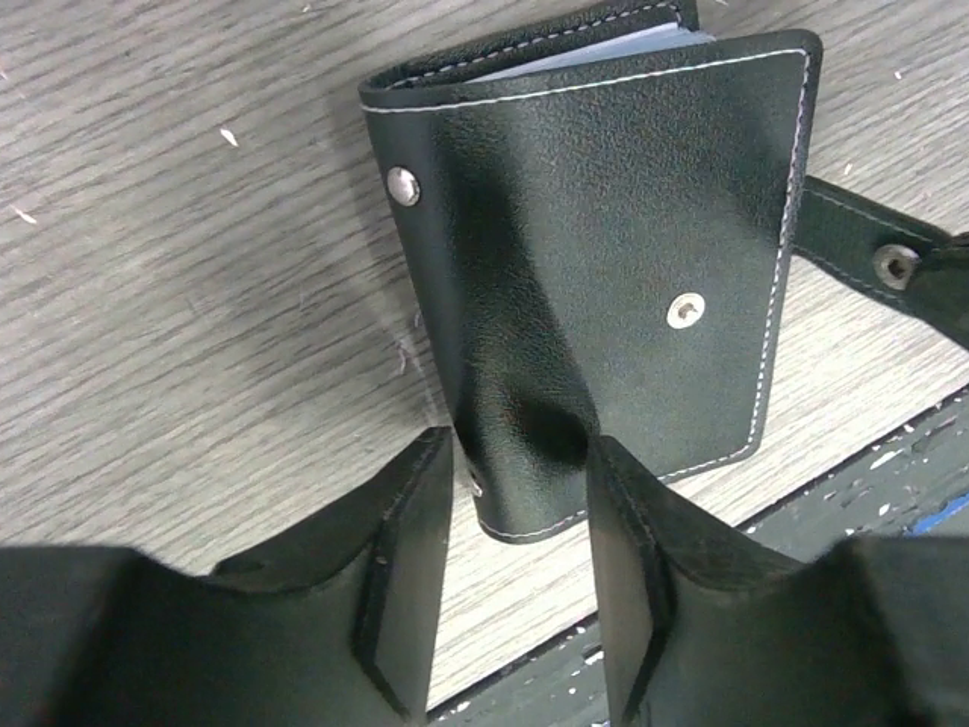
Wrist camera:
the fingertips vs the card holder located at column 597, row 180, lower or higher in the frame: Lower.
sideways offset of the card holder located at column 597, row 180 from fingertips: Right 0.015 m.
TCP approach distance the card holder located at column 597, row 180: 0.016 m.
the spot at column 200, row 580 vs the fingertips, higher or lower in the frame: Lower.
